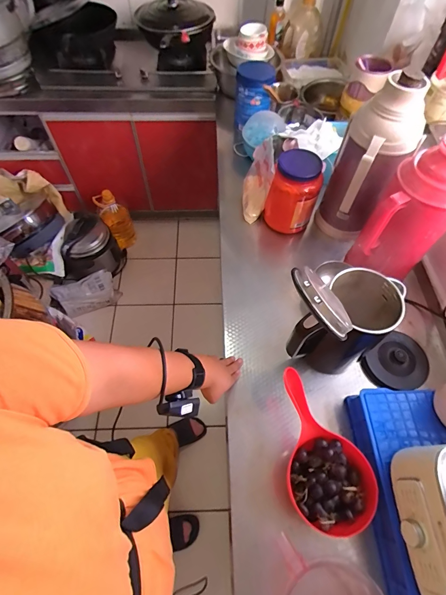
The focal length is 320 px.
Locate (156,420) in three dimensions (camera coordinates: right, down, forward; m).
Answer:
(-0.263, 0.481, 1.245)

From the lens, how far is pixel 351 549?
1.839 feet

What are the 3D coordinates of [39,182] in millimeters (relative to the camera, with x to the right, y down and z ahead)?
(-872, -546, 1506)

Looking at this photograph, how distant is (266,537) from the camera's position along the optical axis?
0.557 meters

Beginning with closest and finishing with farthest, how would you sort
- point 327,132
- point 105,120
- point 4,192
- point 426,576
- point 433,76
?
point 426,576
point 433,76
point 327,132
point 105,120
point 4,192

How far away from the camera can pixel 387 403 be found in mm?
608

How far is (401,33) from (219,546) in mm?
1732

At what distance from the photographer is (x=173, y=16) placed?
1284mm

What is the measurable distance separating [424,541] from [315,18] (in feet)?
5.022

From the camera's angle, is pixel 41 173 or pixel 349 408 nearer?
pixel 349 408

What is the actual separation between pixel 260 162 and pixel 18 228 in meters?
1.040

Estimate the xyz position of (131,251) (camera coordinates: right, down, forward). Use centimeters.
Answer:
(-50.7, -25.3, 176.4)

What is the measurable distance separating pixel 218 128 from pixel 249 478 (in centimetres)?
117.3

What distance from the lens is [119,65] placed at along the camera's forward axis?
4.593 feet

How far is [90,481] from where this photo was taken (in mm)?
281

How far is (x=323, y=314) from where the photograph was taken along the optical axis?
42.8 centimetres

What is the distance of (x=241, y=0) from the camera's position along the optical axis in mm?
1304

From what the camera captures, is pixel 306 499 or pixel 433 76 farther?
pixel 433 76

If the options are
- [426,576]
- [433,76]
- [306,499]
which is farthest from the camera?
[433,76]

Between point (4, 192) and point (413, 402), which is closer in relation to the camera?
point (413, 402)

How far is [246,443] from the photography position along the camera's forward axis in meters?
0.640

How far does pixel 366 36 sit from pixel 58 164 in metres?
1.387

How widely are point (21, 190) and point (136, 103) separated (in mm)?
681
